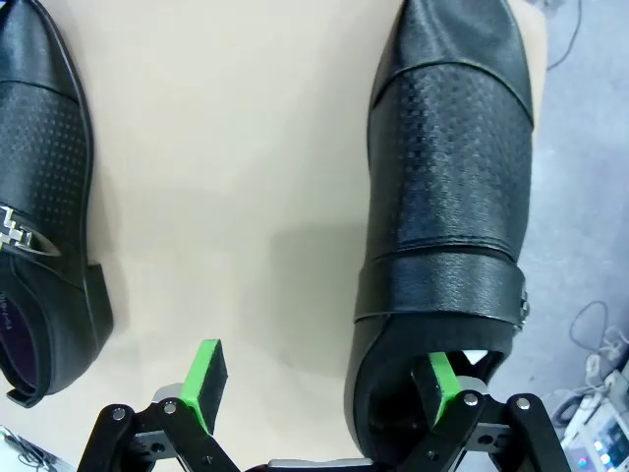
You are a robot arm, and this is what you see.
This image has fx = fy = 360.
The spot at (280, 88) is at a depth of 17.6 cm.
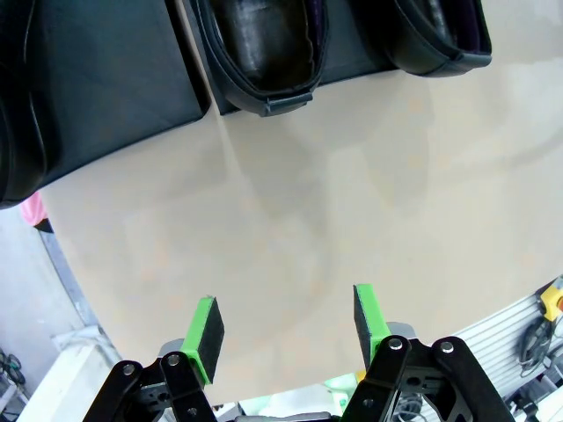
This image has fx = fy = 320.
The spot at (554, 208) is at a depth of 36.7 cm.
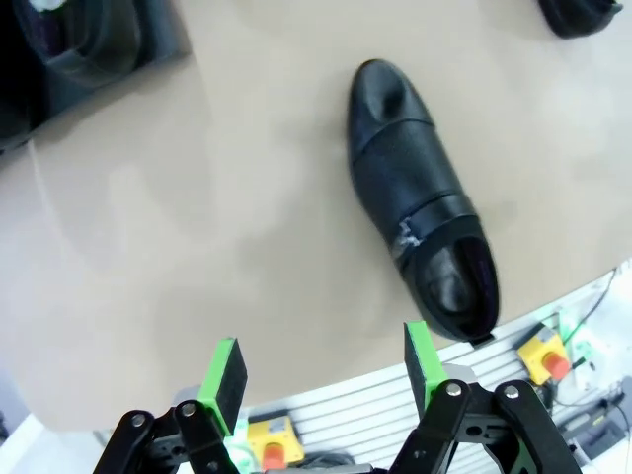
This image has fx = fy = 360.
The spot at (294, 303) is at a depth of 37.1 cm.
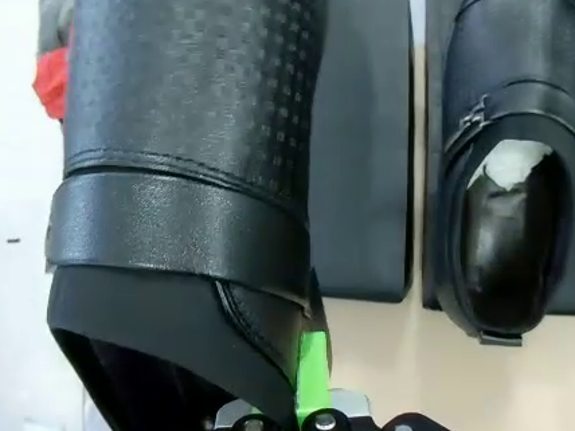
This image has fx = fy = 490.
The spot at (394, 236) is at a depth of 33.7 cm.
